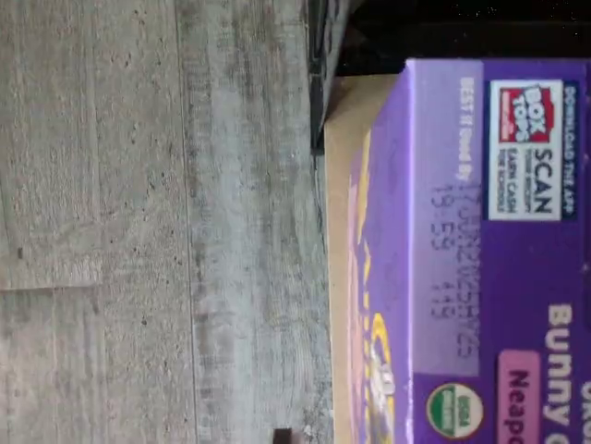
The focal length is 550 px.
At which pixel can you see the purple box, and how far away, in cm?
(479, 232), 10.0 cm

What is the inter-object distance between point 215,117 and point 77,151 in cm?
9.3

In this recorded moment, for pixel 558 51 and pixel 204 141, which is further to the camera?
pixel 204 141

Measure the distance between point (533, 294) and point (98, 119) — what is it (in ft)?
1.094

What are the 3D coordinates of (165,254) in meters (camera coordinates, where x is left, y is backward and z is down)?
(0.092, -0.370, 0.015)

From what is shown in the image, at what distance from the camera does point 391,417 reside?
0.117 meters

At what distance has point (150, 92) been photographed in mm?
370

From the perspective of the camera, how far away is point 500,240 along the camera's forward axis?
3.91 inches

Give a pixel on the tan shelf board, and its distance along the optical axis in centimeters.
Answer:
(338, 185), 29.7 centimeters

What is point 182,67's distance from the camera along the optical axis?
14.61 inches

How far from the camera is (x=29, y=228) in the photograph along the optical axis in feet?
1.207

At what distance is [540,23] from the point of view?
9.60 inches

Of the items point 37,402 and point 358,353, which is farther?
point 37,402

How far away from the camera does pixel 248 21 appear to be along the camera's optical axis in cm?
37.3

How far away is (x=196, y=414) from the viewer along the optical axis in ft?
1.215

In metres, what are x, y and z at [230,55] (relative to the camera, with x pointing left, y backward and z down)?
(0.049, -0.372, -0.118)

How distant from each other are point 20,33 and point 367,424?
1.131 ft

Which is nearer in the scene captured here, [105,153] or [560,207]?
[560,207]

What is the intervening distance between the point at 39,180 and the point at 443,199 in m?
0.335
